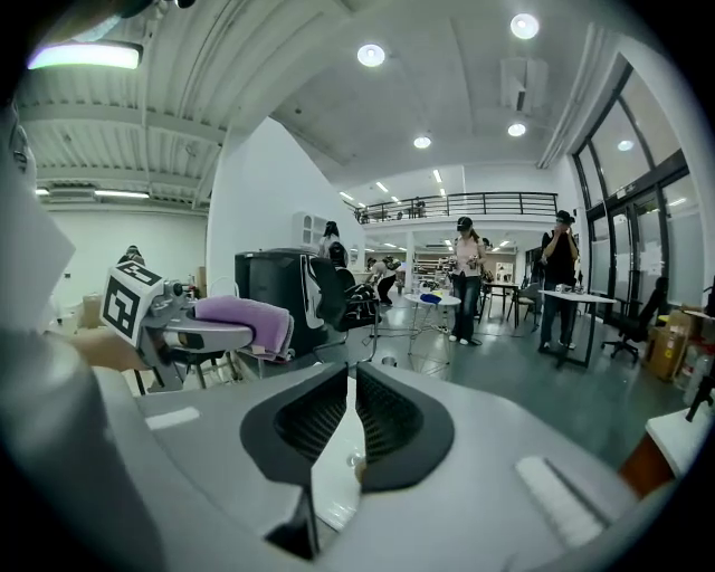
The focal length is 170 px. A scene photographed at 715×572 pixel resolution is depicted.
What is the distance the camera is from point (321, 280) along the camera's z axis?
5.167 feet

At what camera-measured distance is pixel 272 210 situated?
8.640 feet

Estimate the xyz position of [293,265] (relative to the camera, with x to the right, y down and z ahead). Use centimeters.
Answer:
(-56.9, -14.5, 153.7)

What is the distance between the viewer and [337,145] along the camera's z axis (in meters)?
5.594

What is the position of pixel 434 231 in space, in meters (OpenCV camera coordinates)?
(2.935, -1.792, 5.722)

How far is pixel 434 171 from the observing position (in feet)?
20.633

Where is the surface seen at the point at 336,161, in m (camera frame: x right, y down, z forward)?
(-0.743, -5.255, 6.532)

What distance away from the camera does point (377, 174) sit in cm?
702.2

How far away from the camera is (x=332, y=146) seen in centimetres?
566.5

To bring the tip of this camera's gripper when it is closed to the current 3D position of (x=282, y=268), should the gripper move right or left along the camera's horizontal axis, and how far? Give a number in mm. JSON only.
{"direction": "left", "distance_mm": 637}

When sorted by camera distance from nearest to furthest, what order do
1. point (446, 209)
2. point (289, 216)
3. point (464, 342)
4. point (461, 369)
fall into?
point (461, 369)
point (464, 342)
point (289, 216)
point (446, 209)

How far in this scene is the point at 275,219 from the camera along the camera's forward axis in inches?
106.61

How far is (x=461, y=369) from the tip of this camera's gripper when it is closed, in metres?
1.835

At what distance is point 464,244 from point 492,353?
4.518 ft

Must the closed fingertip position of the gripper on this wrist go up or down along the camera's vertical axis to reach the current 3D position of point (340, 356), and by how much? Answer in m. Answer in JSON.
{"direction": "down", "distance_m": 0.724}

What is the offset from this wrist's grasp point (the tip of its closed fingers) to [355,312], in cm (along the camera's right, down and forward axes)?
(2.5, 23.3, 140.6)

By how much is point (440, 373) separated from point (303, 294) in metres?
1.519

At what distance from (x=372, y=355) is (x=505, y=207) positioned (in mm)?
6374

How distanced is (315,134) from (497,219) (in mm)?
6952

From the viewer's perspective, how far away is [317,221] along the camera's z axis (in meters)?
3.269

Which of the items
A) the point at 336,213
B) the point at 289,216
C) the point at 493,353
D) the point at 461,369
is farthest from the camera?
the point at 336,213

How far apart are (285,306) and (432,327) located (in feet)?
7.211

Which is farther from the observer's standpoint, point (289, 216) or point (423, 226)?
point (423, 226)

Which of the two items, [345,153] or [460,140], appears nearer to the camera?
[460,140]

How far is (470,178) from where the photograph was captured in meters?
5.083

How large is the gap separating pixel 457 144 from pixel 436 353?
676.3 cm

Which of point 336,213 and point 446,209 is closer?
point 336,213
